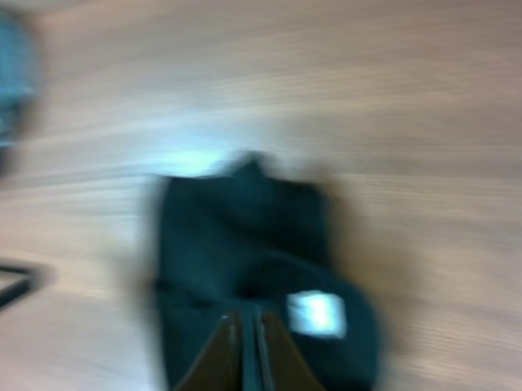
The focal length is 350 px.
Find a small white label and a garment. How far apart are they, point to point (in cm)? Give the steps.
Small white label: at (315, 307), depth ≈ 26.6 cm
Garment: at (243, 244), depth ≈ 27.6 cm
Gap across the image ≈ 7.2 cm
Depth gap = 27.6 - 26.6 = 1.0 cm
Distance = √(gap across the image² + depth gap²) = √(7.2² + 1.0²) = 7.3 cm
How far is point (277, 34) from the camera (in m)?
0.329
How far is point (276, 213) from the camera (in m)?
0.287
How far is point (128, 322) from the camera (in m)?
0.388
